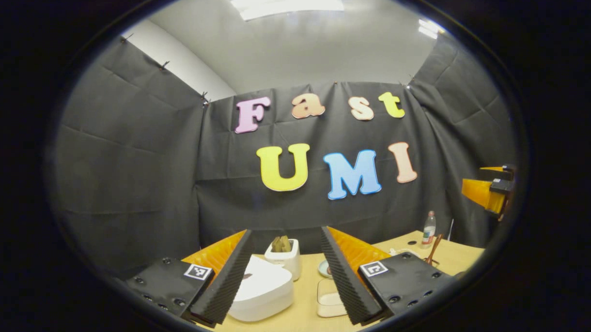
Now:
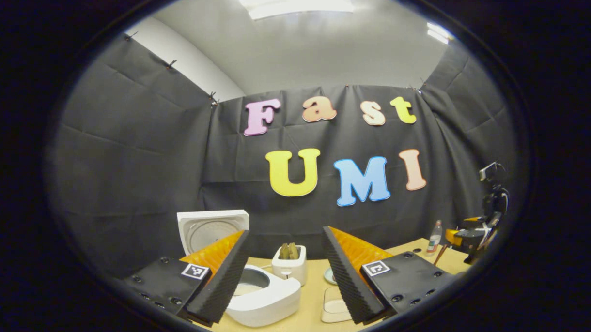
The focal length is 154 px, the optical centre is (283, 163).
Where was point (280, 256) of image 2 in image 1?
[273, 249]
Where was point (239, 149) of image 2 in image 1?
[231, 147]
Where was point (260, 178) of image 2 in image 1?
[252, 174]
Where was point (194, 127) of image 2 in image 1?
[186, 126]
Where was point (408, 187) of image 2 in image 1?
[399, 179]
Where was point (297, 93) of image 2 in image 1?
[287, 90]
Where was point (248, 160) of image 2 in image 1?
[240, 157]
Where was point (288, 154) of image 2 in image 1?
[278, 149]
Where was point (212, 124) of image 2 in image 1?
[204, 123]
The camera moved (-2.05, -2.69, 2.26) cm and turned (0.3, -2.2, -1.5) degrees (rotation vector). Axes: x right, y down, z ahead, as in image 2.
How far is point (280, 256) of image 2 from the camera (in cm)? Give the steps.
Match in image 1: (273, 249)
Lens distortion: too large to triangulate
Depth ~ 56.8 cm
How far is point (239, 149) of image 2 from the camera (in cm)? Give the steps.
Match in image 1: (231, 147)
Lens distortion: small
Without the rotation = (231, 147) rotated by (-0.3, 2.2, 1.5) degrees = (238, 147)
Disparity in y = 147 - 149 = -2 px, too small to triangulate
Depth ~ 110.5 cm
